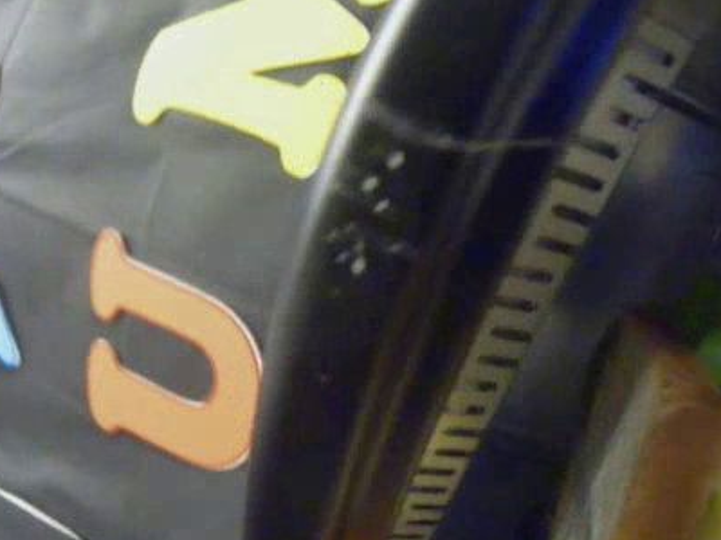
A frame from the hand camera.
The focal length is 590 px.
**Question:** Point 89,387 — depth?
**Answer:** Roughly 79.9 centimetres from the viewpoint.

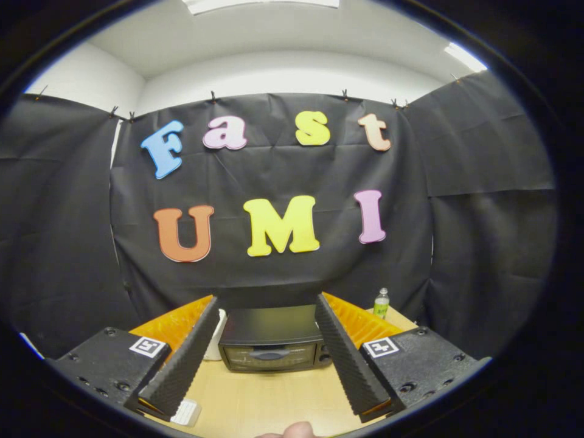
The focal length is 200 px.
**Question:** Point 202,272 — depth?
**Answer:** Roughly 83.9 centimetres from the viewpoint.

